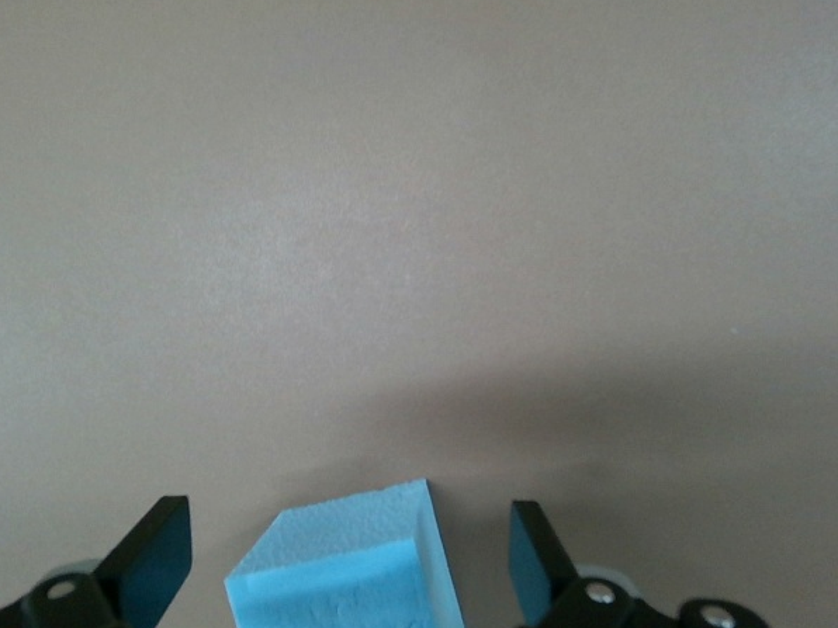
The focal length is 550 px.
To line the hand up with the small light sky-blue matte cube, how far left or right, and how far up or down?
Left: 0.2 centimeters, down: 0.9 centimeters
